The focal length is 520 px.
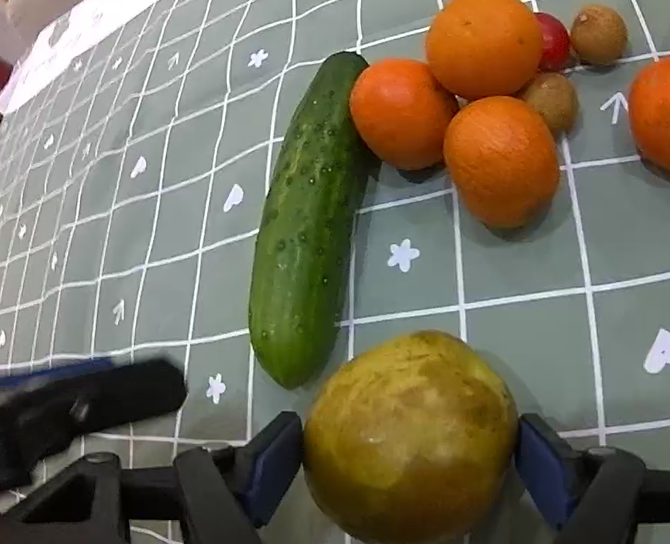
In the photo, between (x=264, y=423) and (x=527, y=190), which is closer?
(x=527, y=190)

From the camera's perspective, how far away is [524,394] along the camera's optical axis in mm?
170

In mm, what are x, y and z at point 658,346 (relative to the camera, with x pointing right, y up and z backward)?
(105, -24, -149)

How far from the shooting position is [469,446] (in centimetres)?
11.4

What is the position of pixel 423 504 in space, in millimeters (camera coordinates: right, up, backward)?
(19, -53, -112)

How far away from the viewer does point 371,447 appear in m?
0.116

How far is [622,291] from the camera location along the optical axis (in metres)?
0.162

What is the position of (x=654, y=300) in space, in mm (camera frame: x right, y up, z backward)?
(106, -9, -155)

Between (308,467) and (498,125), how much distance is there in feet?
0.383

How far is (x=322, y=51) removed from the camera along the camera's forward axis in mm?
282

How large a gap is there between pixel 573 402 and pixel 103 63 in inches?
19.83

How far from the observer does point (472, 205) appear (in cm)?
17.5

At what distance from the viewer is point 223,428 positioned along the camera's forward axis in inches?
9.06

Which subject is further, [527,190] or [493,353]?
[493,353]

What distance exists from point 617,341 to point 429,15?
19.0 centimetres

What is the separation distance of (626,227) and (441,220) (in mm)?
73

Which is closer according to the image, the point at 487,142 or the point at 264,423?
the point at 487,142

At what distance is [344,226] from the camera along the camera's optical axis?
0.215 metres

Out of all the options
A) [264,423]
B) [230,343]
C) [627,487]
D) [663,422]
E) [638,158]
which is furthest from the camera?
[230,343]

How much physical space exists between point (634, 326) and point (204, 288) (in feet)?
0.656

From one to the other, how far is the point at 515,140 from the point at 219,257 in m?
0.164

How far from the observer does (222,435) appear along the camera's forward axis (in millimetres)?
229

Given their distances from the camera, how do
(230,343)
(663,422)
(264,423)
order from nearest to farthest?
(663,422) → (264,423) → (230,343)
